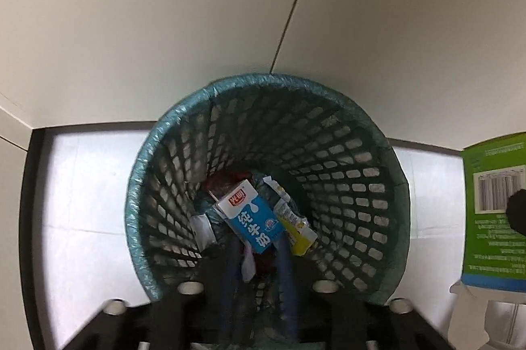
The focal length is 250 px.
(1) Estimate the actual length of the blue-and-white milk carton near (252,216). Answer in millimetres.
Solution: 109 mm
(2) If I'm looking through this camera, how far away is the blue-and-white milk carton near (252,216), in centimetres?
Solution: 39.5 cm
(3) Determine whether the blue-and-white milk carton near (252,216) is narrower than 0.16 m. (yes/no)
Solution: yes
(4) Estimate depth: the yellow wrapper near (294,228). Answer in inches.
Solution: 16.4 in
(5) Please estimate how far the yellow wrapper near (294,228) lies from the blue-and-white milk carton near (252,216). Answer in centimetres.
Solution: 7.7 cm
